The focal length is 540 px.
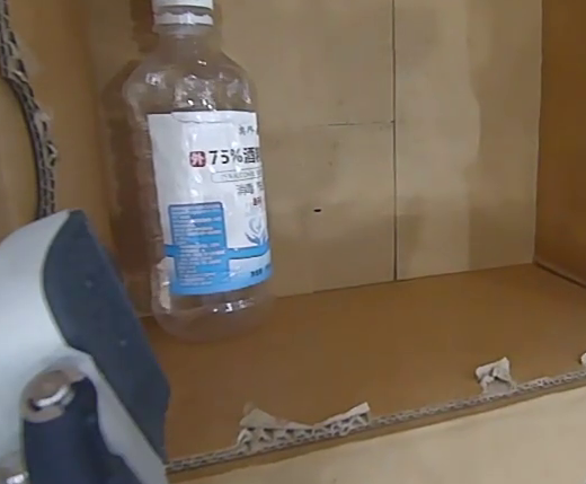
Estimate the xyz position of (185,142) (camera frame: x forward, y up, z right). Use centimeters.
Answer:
(26.6, 4.7, -5.1)

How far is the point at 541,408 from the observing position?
0.233m

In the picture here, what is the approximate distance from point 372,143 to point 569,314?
16.4 centimetres

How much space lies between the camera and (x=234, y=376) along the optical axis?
266 mm

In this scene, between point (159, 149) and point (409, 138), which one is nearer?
point (159, 149)

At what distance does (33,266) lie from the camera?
10.0cm

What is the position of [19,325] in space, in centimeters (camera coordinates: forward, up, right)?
(9.4, -1.4, -4.4)

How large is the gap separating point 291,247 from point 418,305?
3.57 inches

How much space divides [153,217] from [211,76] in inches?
2.96

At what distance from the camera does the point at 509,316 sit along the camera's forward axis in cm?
30.5

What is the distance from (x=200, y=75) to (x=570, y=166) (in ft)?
0.801

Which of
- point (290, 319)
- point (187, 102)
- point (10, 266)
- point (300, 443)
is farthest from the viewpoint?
point (290, 319)

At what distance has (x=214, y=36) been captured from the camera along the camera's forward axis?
296 mm

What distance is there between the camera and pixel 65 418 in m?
0.083

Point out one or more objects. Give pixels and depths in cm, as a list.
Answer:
- blue-and-white label (201,172): 27.0 cm

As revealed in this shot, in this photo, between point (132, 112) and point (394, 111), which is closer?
point (132, 112)

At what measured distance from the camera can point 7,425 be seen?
0.092 meters

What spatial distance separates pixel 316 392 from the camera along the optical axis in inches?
9.74
